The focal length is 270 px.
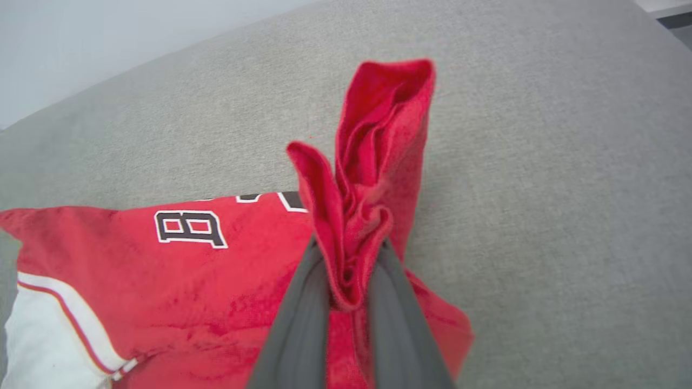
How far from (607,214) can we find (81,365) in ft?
1.152

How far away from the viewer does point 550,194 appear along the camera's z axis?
0.164 m

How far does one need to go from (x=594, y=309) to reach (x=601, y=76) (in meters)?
0.172

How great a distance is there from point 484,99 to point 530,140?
0.047m

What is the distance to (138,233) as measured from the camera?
207 millimetres

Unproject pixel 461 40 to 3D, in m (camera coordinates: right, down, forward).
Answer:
(0.105, -0.137, 0.237)

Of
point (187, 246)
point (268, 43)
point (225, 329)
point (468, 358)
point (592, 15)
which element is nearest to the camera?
point (468, 358)

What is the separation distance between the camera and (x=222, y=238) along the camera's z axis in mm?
190

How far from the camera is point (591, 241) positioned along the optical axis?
0.492 feet

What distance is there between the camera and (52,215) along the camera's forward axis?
0.216m

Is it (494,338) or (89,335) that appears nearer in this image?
(494,338)

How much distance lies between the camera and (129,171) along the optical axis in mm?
263

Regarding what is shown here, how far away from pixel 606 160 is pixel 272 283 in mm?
230

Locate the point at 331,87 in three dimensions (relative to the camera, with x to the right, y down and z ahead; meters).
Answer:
(-0.013, -0.095, 0.243)

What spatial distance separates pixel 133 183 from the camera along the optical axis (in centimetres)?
25.3

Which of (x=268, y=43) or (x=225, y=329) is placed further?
(x=268, y=43)

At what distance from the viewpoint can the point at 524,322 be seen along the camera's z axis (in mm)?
143

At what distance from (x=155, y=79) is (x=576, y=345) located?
495mm

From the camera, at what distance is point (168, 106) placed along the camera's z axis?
0.988 ft

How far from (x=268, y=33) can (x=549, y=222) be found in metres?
0.356

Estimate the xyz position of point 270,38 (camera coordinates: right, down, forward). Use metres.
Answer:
(-0.093, -0.189, 0.324)

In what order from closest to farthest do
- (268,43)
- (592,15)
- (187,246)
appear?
1. (187,246)
2. (592,15)
3. (268,43)
